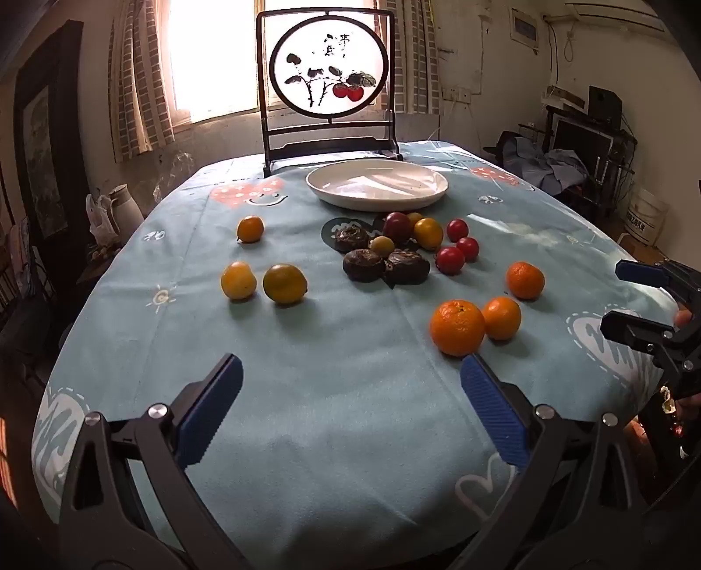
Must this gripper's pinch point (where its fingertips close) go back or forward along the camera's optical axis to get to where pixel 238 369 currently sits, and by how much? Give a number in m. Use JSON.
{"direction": "back", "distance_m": 0.027}

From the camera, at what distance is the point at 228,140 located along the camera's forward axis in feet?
3.529

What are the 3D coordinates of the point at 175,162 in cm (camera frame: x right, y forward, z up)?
(-81.6, 97.8, 54.2)

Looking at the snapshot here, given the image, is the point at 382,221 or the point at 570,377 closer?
the point at 570,377

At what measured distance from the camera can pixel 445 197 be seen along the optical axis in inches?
18.01

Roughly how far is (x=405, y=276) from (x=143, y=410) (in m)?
0.273

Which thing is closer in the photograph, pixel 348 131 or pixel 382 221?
pixel 382 221

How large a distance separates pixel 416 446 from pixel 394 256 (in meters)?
0.189

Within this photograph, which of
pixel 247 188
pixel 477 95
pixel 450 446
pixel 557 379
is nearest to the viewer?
pixel 450 446

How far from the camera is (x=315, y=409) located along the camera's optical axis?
0.167m

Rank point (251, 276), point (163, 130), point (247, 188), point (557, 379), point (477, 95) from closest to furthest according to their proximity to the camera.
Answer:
1. point (557, 379)
2. point (251, 276)
3. point (247, 188)
4. point (163, 130)
5. point (477, 95)

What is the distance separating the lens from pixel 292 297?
0.245 m

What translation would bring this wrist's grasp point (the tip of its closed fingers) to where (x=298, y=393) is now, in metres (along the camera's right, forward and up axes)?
(-0.037, 0.048, -0.048)

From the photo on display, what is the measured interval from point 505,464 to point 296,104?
2.530ft

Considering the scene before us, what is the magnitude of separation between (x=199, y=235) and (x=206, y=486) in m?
0.347

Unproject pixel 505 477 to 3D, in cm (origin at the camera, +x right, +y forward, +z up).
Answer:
(9.4, 10.9, -12.0)

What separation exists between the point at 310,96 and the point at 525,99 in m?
1.461

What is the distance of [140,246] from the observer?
13.31 inches

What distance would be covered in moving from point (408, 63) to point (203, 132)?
0.998 meters

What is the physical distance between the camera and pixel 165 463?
0.140 feet

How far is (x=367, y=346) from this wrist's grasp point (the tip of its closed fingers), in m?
0.087

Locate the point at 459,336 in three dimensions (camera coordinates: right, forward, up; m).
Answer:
(0.080, 0.185, -0.043)

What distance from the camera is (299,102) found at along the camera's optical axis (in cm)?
58.2

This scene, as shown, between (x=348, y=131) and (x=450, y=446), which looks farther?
(x=348, y=131)

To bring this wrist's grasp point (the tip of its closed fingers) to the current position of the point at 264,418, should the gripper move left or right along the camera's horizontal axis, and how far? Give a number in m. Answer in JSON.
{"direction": "left", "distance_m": 0.058}

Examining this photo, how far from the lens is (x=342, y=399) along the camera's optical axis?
173 millimetres

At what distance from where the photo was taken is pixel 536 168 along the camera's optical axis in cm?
97.0
